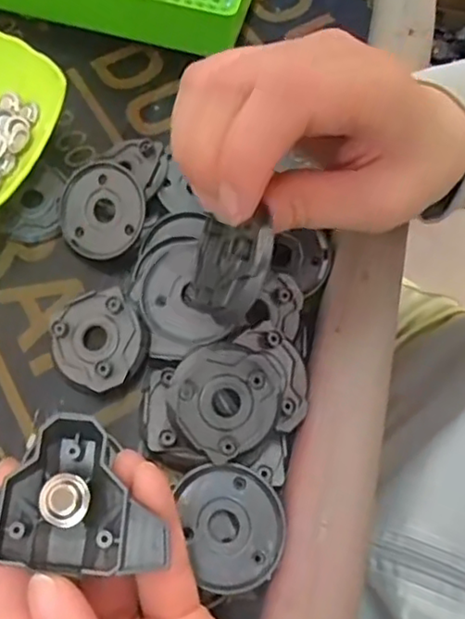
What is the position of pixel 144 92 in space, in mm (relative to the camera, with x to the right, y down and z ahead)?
(-46, -114, 313)

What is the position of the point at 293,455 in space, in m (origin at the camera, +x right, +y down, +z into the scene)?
(0.022, 0.054, 0.240)

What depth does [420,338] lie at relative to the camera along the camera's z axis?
433 millimetres

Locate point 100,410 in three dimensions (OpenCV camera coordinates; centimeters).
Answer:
(-5.4, 4.1, 24.8)

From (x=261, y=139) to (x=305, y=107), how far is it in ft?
0.045

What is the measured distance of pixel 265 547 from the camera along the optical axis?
22.6cm

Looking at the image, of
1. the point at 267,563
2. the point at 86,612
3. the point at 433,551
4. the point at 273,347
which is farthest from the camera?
the point at 433,551

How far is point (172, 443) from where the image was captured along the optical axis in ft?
0.769

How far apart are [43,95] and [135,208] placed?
0.079m

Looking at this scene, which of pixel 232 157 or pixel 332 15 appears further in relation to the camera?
pixel 332 15

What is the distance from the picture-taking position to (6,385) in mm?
249

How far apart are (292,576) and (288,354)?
0.079 m

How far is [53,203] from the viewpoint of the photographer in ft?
0.909

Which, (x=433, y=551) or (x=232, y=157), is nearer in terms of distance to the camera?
(x=232, y=157)

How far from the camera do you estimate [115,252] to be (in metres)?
0.267

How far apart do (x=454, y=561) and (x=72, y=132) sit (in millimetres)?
259

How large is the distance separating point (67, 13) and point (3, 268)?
0.144 m

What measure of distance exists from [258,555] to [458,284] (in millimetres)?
985

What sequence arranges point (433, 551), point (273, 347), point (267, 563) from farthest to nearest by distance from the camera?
point (433, 551) > point (273, 347) > point (267, 563)

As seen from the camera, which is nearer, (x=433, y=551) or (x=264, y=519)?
(x=264, y=519)

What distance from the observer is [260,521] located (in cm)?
22.8

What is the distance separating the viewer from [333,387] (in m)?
0.250

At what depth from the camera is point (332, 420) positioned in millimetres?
246
